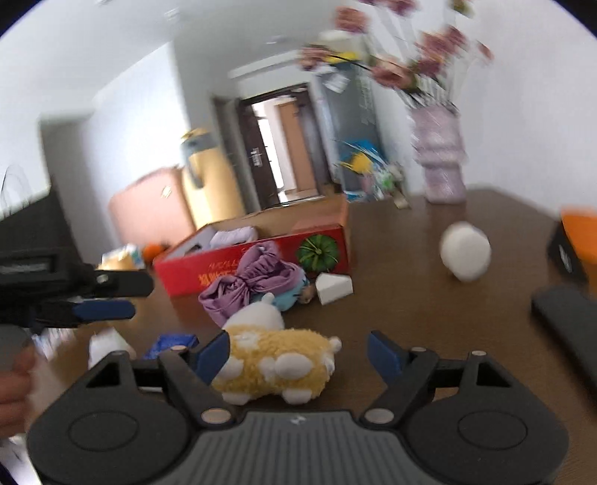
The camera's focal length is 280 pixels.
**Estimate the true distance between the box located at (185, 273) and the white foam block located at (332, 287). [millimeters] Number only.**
248

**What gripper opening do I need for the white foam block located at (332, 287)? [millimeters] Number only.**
44

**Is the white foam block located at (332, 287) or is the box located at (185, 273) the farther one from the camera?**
box

